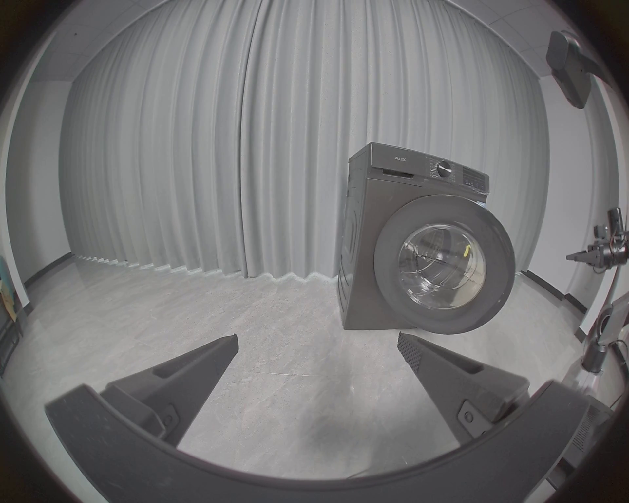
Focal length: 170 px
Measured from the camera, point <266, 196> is 1.059 meters away.
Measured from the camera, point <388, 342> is 0.747 meters away.
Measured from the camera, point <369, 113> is 0.836 meters away.
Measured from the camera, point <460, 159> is 0.942 meters away.
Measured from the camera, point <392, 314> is 0.760 meters away.
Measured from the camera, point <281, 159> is 0.980 meters away.
